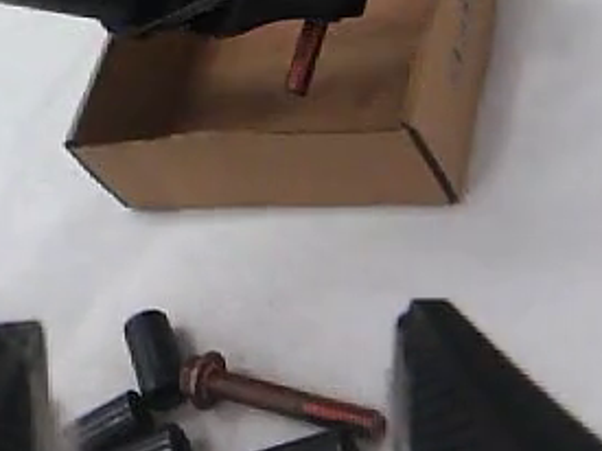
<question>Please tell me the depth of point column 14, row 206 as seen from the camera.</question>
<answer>about 0.482 meters</answer>
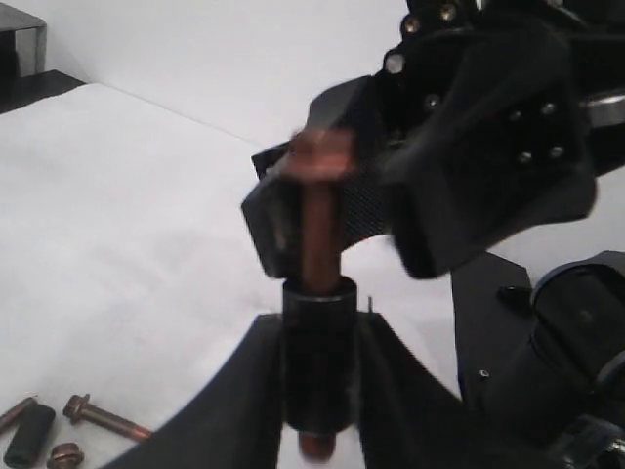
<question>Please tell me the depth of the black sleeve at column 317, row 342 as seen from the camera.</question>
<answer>about 0.101 meters</answer>
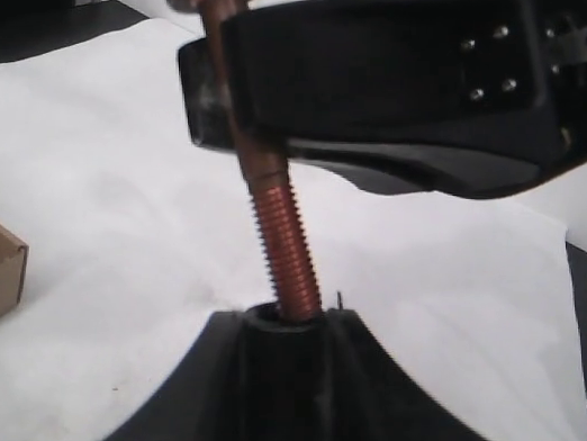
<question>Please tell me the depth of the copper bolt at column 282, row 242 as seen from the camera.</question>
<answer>about 0.105 meters</answer>
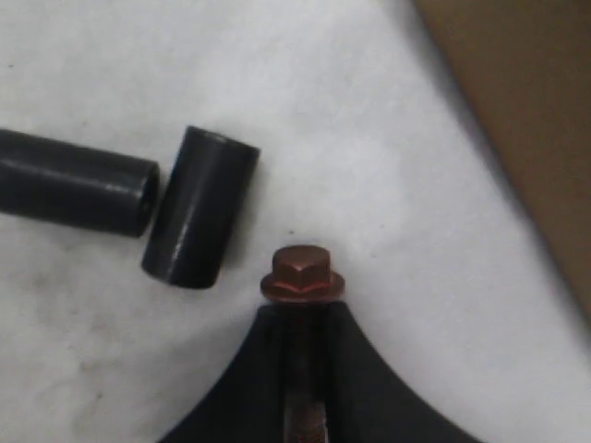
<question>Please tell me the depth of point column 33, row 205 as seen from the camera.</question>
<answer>about 0.091 meters</answer>
